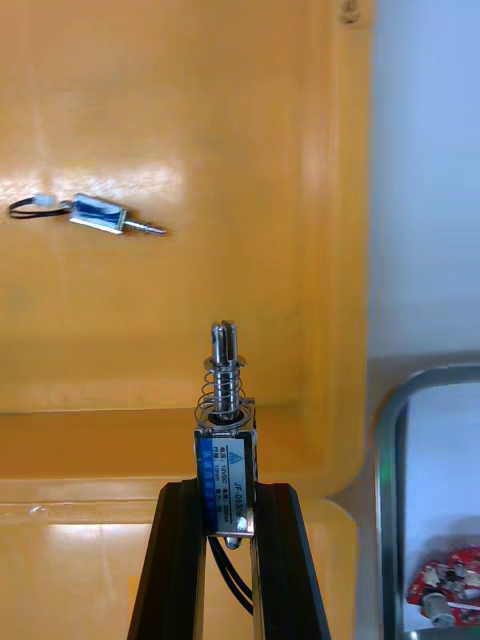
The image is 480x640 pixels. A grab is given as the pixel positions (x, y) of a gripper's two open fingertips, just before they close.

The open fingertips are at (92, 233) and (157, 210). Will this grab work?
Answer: No

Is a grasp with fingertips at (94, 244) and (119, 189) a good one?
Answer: Yes

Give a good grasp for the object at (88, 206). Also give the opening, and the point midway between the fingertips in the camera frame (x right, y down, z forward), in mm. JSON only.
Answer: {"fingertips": [[98, 245], [112, 183]], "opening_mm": 38, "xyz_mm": [-74, -57, 234]}

